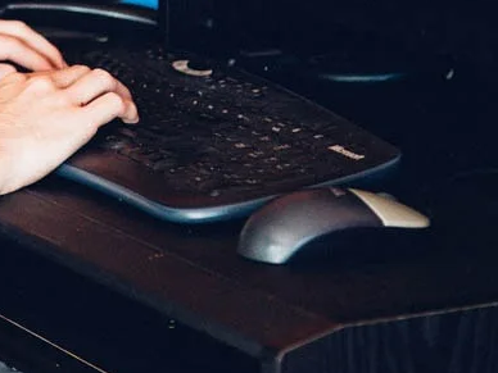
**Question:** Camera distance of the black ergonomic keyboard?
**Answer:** around 1.30 m

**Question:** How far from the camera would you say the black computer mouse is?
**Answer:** around 1.13 m

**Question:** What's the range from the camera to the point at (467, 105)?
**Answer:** around 1.47 m

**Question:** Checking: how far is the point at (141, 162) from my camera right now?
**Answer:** around 1.28 m

